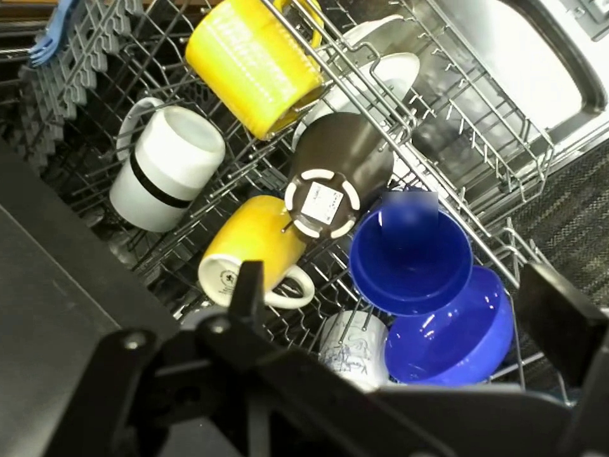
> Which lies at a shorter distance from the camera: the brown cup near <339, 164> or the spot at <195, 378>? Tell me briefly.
The spot at <195, 378> sits closer.
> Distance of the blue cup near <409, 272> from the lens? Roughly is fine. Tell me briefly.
Its depth is about 421 mm.
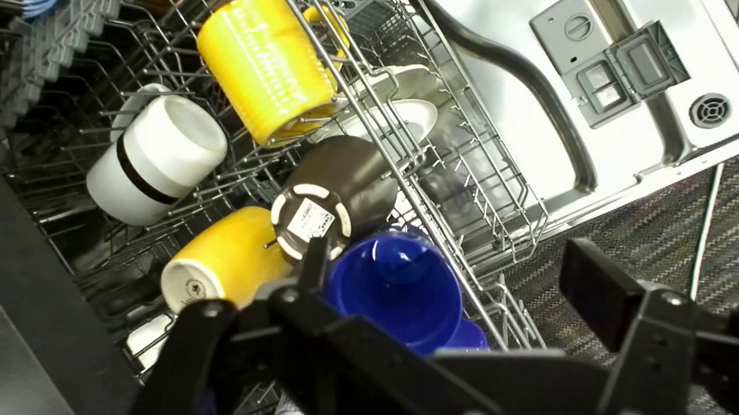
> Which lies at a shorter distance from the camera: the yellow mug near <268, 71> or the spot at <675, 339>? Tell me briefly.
The spot at <675, 339> sits closer.
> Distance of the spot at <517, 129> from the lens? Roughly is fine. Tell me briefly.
Its depth is about 723 mm.
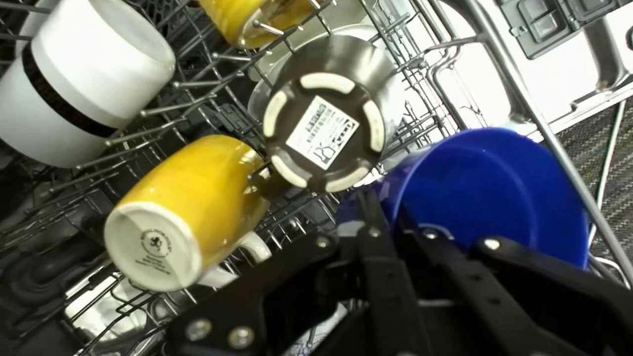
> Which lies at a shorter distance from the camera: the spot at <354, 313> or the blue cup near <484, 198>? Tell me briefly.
The spot at <354, 313> sits closer.
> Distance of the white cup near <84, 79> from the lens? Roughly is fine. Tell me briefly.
Its depth is about 240 mm.
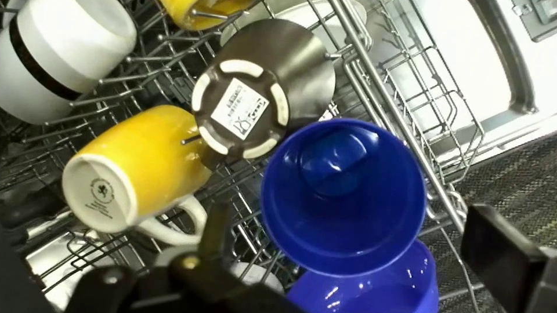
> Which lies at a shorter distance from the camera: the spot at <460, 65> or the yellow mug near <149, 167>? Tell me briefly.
The yellow mug near <149, 167> sits closer.
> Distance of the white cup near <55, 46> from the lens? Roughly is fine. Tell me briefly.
Its depth is about 326 mm.
